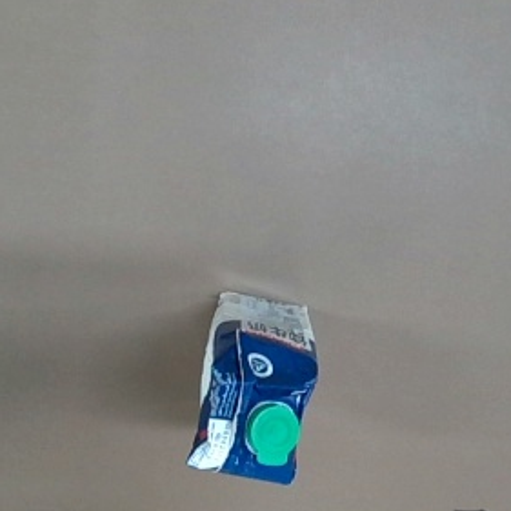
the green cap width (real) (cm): 3.1
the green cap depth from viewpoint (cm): 41.4
